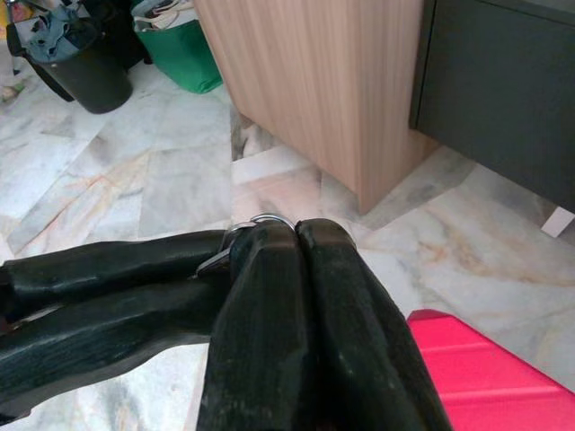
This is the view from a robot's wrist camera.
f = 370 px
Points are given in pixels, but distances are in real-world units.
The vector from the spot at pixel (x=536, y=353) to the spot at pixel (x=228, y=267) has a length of ninety-one centimetres.
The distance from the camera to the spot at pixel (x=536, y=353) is seventy-six centimetres.
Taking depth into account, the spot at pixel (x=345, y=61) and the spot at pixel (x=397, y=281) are fifty-four centimetres apart.
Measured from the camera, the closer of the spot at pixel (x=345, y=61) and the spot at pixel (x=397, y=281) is the spot at pixel (x=345, y=61).
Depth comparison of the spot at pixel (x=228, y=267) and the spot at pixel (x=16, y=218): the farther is the spot at pixel (x=16, y=218).
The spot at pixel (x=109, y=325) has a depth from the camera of eight centimetres.
